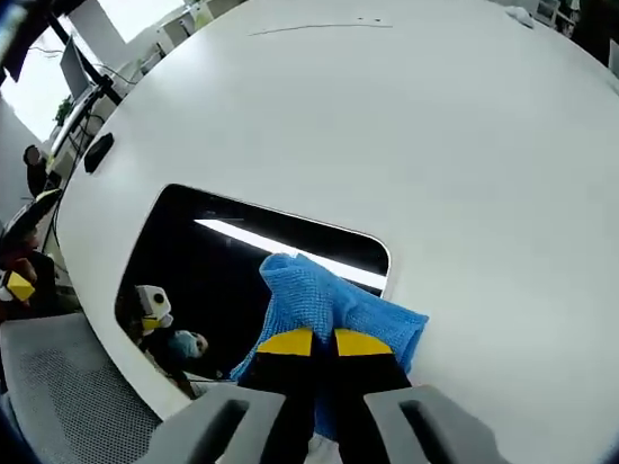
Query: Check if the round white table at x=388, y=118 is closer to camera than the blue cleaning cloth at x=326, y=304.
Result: no
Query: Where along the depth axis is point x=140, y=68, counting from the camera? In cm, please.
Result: 261.0 cm
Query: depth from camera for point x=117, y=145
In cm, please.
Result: 33.1 cm
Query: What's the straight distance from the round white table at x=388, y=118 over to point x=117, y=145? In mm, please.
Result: 480 mm
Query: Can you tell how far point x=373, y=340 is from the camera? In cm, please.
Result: 9.4 cm
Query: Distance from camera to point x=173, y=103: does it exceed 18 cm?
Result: yes
